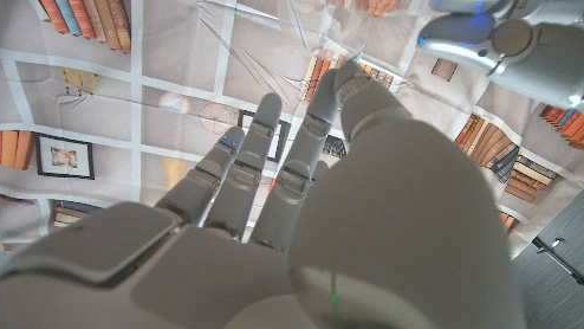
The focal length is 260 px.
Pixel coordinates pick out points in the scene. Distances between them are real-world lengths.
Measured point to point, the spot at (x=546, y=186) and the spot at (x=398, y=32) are twenty-six inches apart.
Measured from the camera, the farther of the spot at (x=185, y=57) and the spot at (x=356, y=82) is the spot at (x=185, y=57).
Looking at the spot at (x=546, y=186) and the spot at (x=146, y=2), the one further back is the spot at (x=546, y=186).
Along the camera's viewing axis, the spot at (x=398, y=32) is twenty-one inches out.
